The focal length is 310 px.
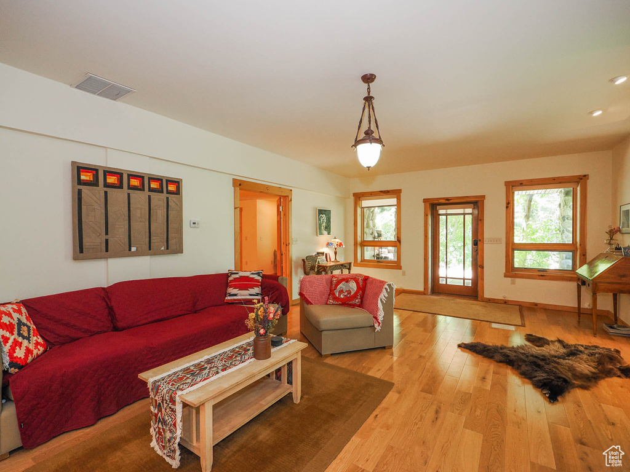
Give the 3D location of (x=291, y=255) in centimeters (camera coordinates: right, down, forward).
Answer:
(-44, 36, 563)

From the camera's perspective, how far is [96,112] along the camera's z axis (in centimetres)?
298

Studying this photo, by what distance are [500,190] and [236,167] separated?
15.8ft

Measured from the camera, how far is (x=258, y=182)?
4.91 m

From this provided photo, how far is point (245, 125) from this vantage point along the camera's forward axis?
3777 millimetres

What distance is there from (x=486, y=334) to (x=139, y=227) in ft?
14.8

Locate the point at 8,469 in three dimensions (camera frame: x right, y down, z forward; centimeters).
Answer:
(-180, 137, 179)

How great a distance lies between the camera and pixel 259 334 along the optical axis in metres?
2.21

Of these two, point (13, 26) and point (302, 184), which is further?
point (302, 184)

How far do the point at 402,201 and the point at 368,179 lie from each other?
0.98m

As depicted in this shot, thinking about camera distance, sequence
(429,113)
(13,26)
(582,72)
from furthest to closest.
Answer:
(429,113), (582,72), (13,26)

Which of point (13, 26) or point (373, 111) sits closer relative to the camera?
point (13, 26)

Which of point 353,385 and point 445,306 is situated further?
point 445,306

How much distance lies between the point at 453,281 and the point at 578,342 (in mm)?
2825

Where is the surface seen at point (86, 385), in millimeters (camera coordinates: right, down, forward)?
(-1595, 1046, 2129)

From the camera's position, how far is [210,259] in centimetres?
419

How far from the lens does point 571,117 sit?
3.52 meters

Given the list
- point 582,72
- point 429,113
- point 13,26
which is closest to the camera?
point 13,26

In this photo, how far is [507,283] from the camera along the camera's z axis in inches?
225

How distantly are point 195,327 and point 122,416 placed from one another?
0.83 metres

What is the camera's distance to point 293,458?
6.15 ft

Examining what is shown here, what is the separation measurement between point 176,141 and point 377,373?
11.4 ft

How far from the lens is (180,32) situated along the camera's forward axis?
2033 millimetres
